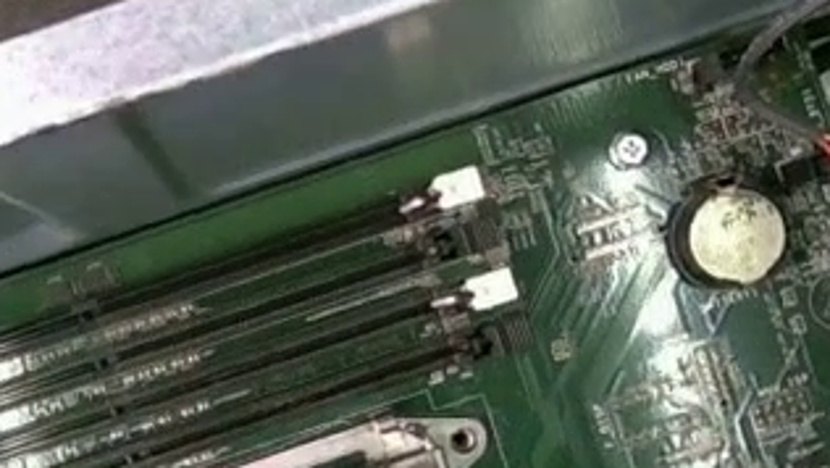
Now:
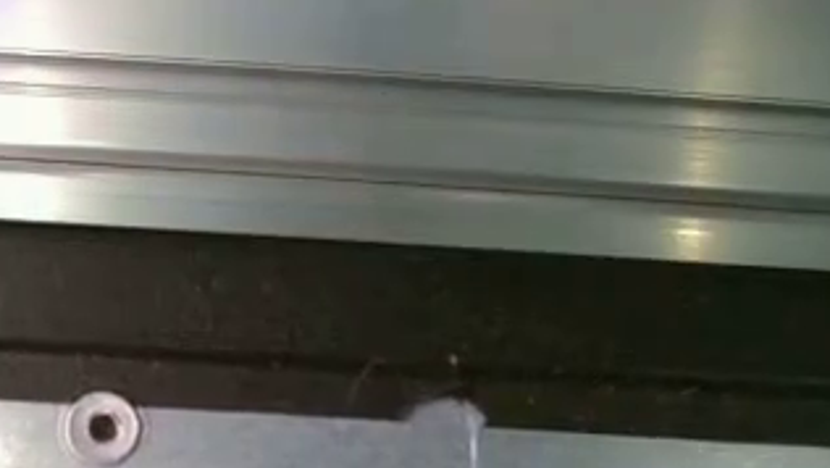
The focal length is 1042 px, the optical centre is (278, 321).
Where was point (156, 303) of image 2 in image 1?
moved
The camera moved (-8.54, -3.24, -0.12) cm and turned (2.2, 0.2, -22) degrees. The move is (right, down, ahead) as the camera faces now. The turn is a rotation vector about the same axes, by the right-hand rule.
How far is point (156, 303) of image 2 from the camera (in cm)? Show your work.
Match in image 1: it moved, so can't triangulate
Depth: about 7.0 cm
